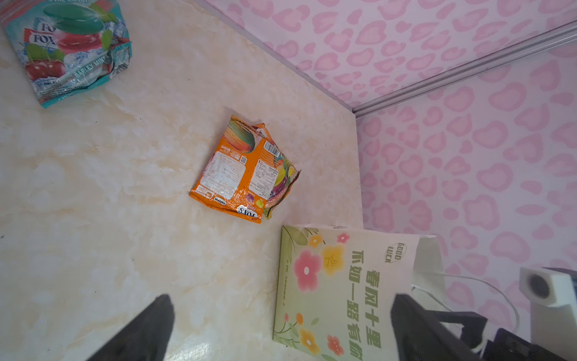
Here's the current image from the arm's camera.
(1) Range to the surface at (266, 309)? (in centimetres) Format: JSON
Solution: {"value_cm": 45.3}
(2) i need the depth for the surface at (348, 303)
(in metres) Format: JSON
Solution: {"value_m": 0.350}
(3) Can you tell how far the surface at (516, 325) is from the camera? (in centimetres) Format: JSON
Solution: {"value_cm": 55.8}
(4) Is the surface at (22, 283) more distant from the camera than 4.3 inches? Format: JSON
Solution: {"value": true}
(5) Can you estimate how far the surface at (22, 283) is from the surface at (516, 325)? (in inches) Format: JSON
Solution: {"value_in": 34.9}
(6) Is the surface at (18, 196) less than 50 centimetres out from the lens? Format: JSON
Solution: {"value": true}
